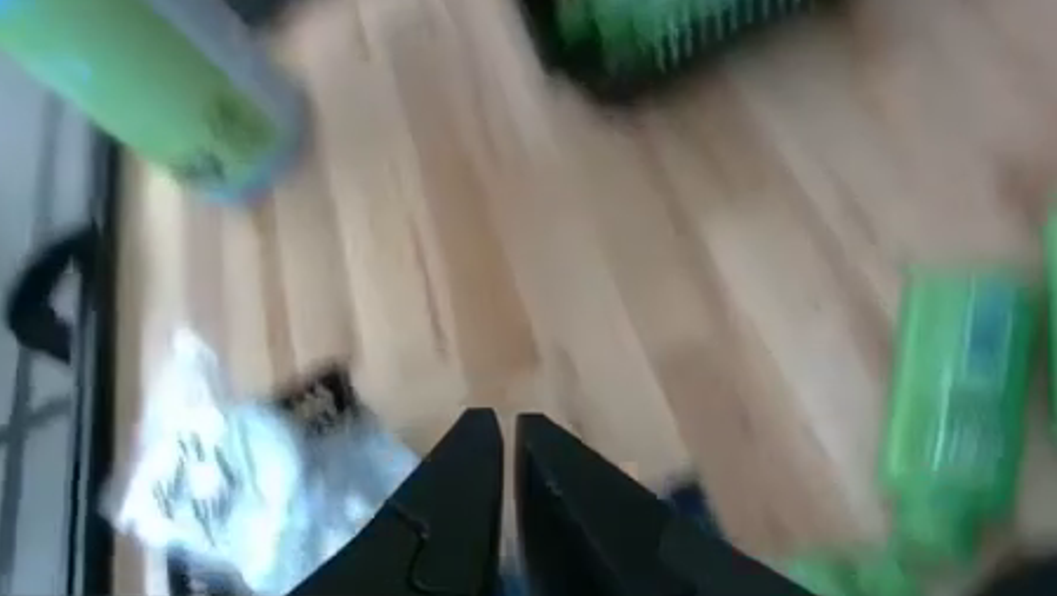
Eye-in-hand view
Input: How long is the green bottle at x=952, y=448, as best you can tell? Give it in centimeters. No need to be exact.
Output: Approx. 10 centimeters.
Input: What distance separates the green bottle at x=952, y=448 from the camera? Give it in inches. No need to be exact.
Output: Approx. 9 inches.
